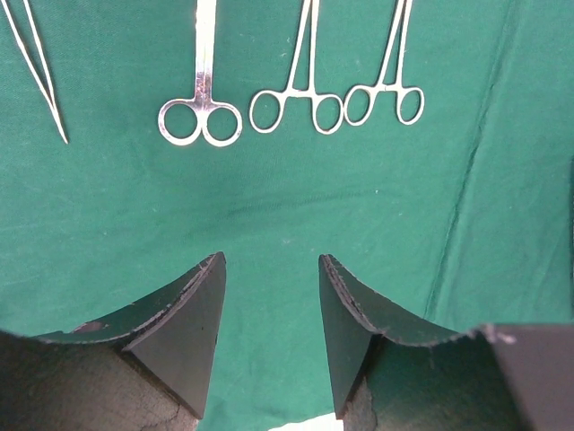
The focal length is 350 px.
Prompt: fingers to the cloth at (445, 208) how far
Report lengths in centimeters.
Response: approximately 24.7cm

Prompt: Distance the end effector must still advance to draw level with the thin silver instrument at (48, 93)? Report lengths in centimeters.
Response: approximately 9.4cm

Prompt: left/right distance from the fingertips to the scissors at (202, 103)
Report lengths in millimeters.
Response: 49mm left

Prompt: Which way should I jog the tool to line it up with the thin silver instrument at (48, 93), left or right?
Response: left

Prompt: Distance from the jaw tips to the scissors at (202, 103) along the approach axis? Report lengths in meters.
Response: approximately 0.116m

